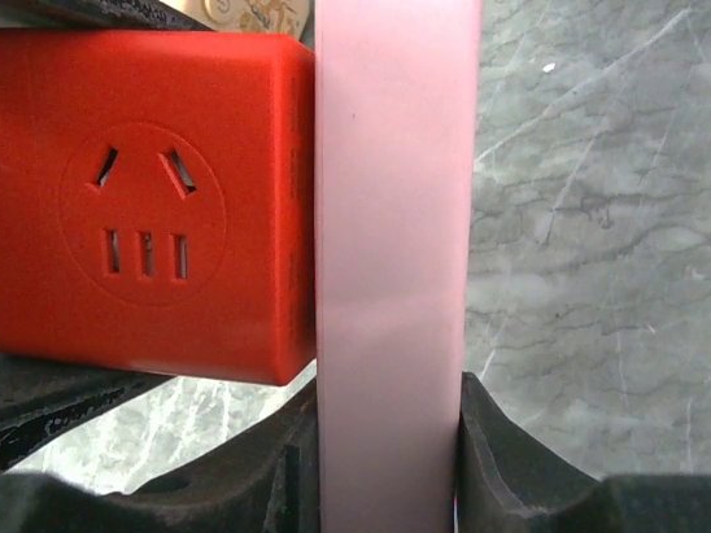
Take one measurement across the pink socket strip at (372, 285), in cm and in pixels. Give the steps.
Physical size ≈ 2.6 cm
Edge pixels: (317, 285), (465, 285)
Apparent size = 465 - 317 = 148 px
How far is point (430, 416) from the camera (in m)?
0.106
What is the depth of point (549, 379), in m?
0.192
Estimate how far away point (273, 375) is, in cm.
9.8
